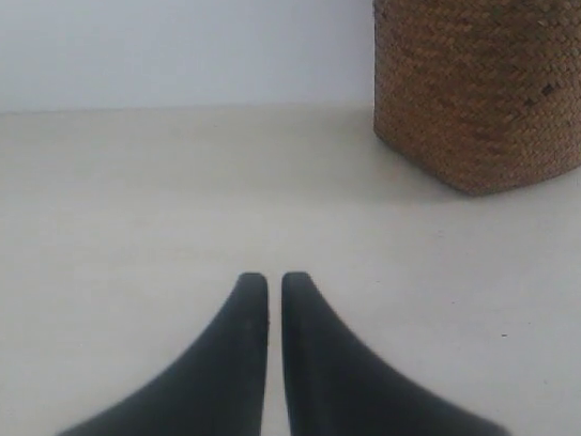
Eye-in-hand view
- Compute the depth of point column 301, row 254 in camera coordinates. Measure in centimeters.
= 43.0
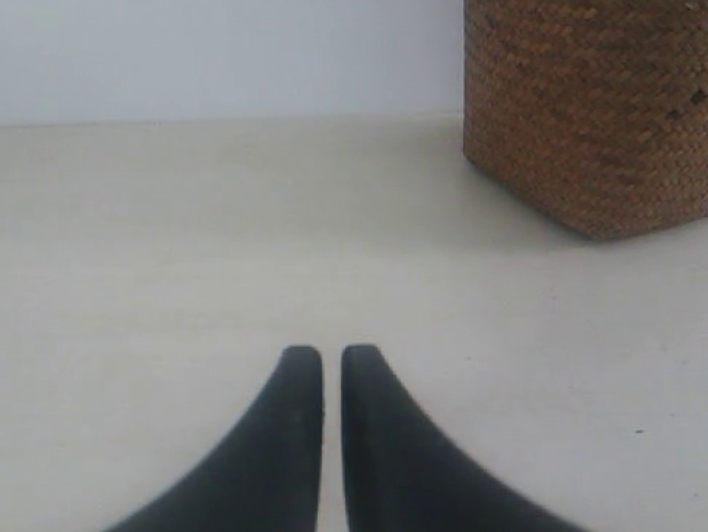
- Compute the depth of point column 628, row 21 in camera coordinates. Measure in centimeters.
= 39.8
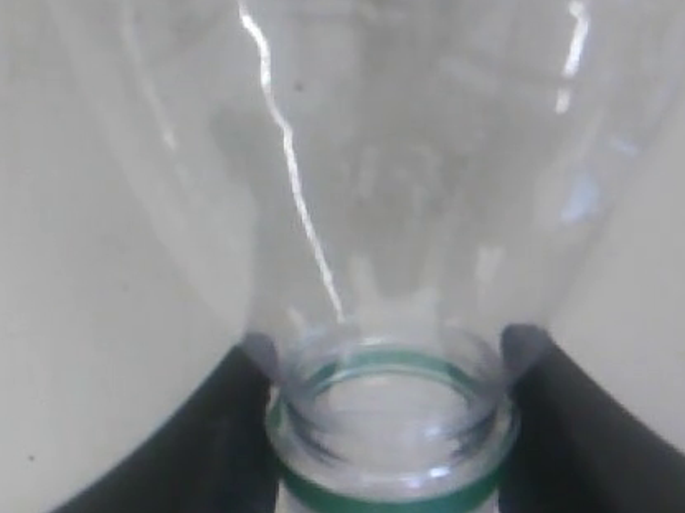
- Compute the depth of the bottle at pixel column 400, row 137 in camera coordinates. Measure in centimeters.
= 13.3
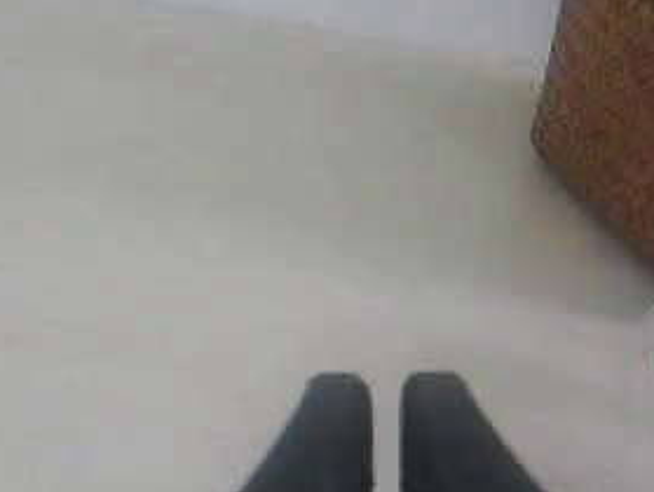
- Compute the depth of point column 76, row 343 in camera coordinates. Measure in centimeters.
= 42.3
